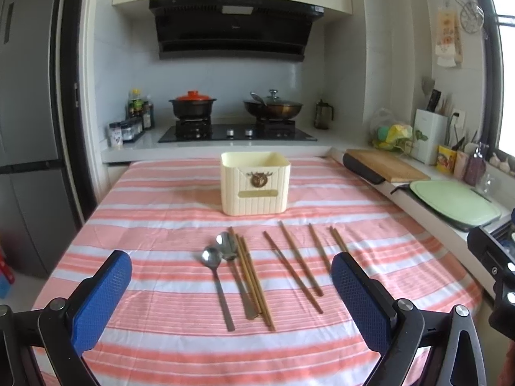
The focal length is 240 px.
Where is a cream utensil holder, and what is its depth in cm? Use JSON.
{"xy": [253, 179], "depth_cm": 53.3}
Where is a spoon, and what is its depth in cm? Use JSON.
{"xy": [225, 242], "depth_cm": 44.7}
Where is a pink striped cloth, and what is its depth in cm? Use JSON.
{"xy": [166, 339], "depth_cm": 26.3}
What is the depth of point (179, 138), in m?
1.072
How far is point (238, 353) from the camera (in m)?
0.248
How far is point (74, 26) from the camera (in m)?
0.610
